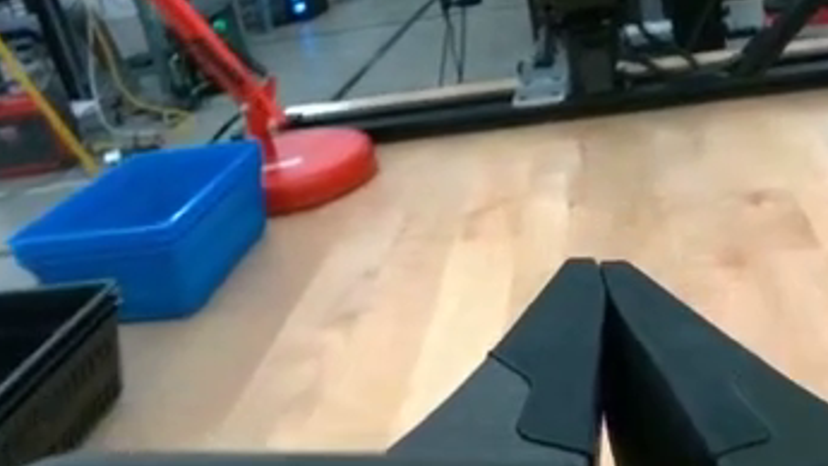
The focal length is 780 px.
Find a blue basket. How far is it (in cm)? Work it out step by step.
Position in the image: (145, 251)
Edges: (13, 251), (263, 223)
Apparent span = sqrt((263 - 13)^2 + (251 - 223)^2) = 252 px
True span ≈ 16.6 cm
Depth = focal length * true span / apparent span = 780 * 16.6 / 252 = 51.4 cm
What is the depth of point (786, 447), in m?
0.058
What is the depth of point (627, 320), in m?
0.085
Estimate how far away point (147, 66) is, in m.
4.532
